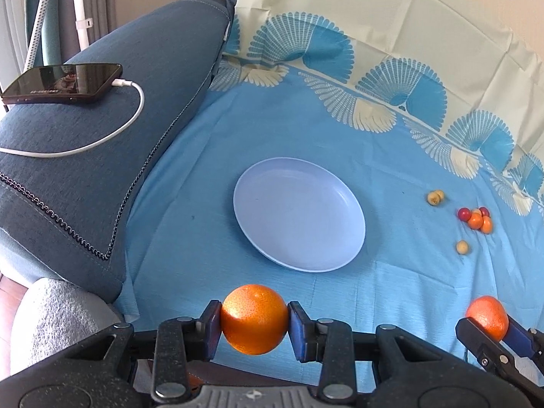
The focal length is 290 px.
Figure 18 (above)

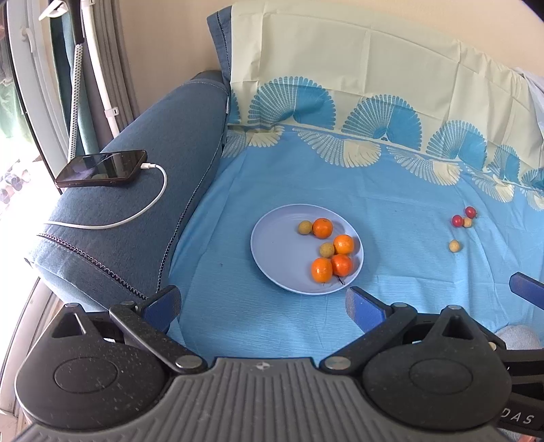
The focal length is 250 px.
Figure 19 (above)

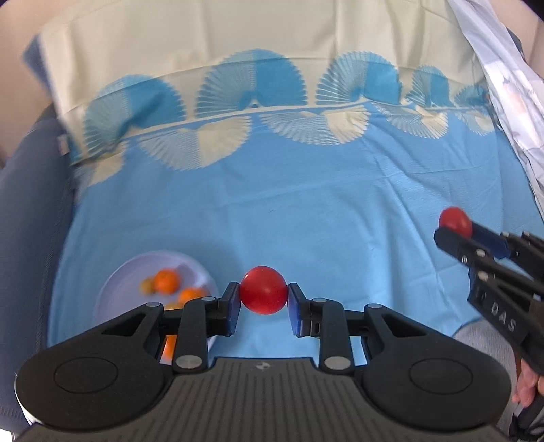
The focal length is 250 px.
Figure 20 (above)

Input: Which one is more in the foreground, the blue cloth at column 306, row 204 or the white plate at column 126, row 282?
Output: white plate
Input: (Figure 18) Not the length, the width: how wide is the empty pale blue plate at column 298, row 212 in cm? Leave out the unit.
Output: 19.4
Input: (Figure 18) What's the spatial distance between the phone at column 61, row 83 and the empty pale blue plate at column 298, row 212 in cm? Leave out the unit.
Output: 35.6
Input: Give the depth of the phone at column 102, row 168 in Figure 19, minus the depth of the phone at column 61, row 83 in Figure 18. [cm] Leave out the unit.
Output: 8.4
